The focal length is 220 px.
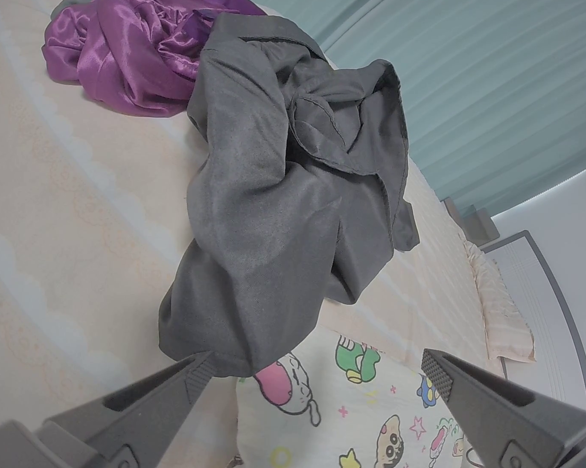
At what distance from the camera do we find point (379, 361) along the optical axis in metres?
0.162

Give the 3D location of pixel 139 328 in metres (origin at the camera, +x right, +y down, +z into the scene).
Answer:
(-0.084, 0.049, 0.100)

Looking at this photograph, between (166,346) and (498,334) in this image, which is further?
(498,334)

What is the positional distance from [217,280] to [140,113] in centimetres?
15.8

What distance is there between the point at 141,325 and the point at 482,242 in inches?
74.08

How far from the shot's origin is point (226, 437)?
0.311 ft

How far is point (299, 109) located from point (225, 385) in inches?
7.62

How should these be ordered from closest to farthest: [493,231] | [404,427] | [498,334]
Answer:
[404,427] < [498,334] < [493,231]

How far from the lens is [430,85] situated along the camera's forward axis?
102.2cm

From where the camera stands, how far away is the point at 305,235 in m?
0.114

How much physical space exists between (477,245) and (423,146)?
0.847 metres

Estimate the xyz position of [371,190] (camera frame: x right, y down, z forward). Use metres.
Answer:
(0.068, -0.039, 0.183)

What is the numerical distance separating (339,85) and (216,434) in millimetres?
293

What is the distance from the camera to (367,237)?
0.184m

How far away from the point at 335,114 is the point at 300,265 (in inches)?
6.67

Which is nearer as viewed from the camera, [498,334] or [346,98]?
[346,98]

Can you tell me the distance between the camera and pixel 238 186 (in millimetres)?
95

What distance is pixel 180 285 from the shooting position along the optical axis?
4.43 inches

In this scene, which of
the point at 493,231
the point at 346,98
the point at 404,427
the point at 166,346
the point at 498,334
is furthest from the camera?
the point at 493,231

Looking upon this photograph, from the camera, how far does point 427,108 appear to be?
3.659ft

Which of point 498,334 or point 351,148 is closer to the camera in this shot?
point 351,148

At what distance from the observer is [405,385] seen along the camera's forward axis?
0.164 metres

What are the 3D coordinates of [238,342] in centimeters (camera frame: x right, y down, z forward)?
(-2.7, 5.2, 9.9)
